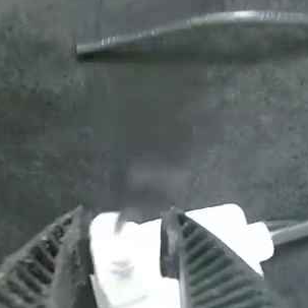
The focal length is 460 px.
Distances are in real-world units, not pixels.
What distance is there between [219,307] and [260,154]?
0.256ft

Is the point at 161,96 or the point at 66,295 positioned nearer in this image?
the point at 66,295

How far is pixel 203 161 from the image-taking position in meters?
0.16

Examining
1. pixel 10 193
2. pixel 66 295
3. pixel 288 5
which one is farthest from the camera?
pixel 288 5

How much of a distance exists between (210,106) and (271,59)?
29mm

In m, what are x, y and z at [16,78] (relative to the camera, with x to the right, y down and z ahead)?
(-0.047, -0.026, 0.156)

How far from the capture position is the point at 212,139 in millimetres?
160

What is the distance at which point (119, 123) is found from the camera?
0.16 meters

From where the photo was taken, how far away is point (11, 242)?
0.15 meters

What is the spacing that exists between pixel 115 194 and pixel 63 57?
51 millimetres

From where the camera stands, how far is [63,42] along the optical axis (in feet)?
0.53

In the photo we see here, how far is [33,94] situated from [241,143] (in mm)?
73

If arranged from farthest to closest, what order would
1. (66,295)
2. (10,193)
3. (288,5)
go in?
(288,5)
(10,193)
(66,295)

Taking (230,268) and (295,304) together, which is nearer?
(230,268)

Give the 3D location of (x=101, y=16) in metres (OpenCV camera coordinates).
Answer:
(-0.019, -0.048, 0.164)

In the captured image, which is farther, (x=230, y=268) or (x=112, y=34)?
(x=112, y=34)

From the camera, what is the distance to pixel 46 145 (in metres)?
0.15

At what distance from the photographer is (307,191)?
0.16 metres

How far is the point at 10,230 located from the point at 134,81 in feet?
0.21

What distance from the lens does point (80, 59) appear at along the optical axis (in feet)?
0.53

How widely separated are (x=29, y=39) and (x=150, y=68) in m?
0.04

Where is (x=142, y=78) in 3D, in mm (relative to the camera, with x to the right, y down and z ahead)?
(-4, -26, 161)

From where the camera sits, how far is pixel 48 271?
0.337ft
